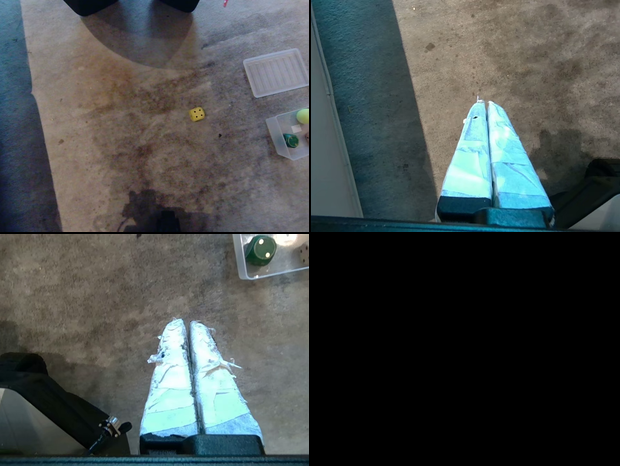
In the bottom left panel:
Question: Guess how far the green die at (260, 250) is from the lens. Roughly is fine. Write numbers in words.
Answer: forty-seven centimetres

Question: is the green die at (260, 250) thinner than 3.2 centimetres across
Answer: no

